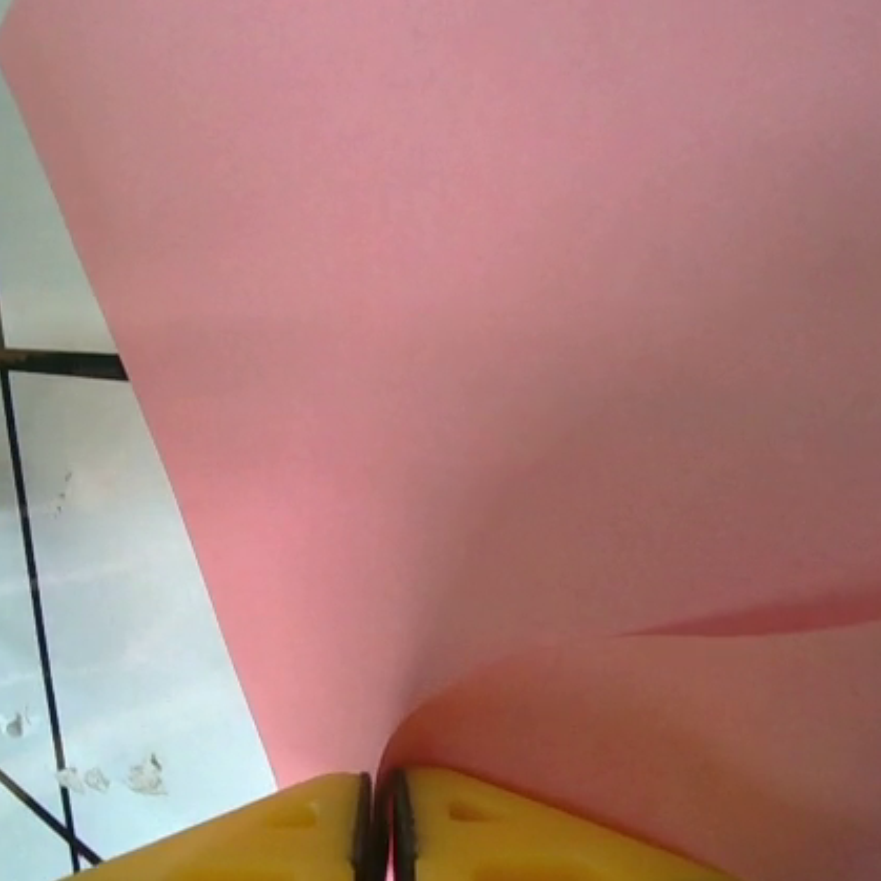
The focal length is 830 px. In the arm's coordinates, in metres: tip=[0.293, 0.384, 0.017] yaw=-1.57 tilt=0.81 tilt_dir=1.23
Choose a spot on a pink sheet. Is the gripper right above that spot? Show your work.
Pink sheet: pixel (551, 324)
Going straight down, the gripper lands at: (409, 799)
Offset right in the image ≈ 0.019 m
Offset up in the image ≈ 0.053 m
Image right, in the arm's axes = (cos(yaw), sin(yaw)) = (cos(-1.57), sin(-1.57)) = (0.001, -1.000)
Image up, in the arm's axes = (-sin(yaw), cos(yaw)) = (1.000, 0.001)
Move = offset right · image right + offset up · image up = 0.019 · (0.001, -1.000) + 0.053 · (1.000, 0.001) = (0.053, -0.019) m
Goal = tip + move = (0.293, 0.384) + (0.053, -0.019) = (0.346, 0.365) m
Distance to move = √(0.053² + (-0.019)²) = 0.056 m
Lined up (within 0.02 m)? 0.056 ≥ 0.02, so no
